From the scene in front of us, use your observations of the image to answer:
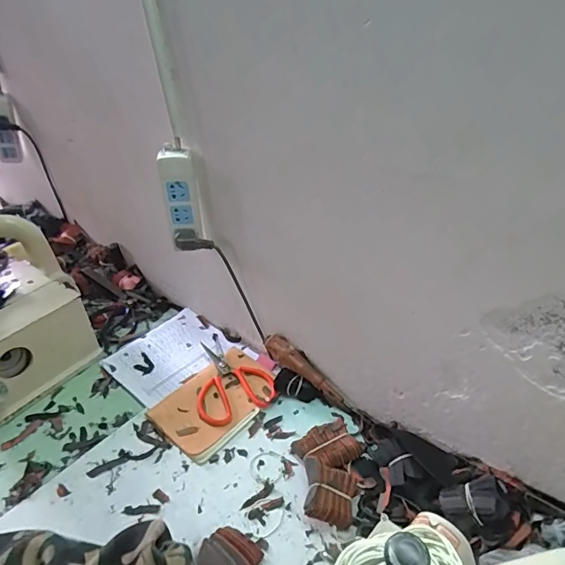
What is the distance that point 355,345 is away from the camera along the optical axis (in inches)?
26.82

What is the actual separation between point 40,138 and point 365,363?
0.869m

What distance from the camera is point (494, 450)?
1.912 feet

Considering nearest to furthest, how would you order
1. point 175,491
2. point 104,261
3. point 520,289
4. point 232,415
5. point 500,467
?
1. point 520,289
2. point 500,467
3. point 175,491
4. point 232,415
5. point 104,261

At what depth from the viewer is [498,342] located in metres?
0.498

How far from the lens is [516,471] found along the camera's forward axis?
1.880ft

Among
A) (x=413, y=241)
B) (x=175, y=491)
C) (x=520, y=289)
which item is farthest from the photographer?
(x=175, y=491)

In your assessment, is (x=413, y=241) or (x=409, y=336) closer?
(x=413, y=241)

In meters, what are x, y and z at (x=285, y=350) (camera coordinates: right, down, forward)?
(0.005, 0.113, 0.755)

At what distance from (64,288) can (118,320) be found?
145mm

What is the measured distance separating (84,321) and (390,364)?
0.555m

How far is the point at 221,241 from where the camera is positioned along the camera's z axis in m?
0.757

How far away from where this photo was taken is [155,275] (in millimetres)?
1025

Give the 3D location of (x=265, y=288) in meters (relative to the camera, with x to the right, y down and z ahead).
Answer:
(-0.029, 0.010, 0.756)

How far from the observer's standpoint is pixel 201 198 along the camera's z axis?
71.8 centimetres

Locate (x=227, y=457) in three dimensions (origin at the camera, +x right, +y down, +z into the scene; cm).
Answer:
(-8.4, 26.6, 68.9)

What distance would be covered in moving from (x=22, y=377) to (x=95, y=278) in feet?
0.977

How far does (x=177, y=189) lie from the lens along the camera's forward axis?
2.283 feet

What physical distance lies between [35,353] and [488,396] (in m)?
0.715

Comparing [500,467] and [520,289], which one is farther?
[500,467]

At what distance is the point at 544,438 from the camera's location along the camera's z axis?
1.708 feet

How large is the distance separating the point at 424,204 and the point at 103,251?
0.826m

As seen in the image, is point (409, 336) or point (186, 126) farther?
point (186, 126)
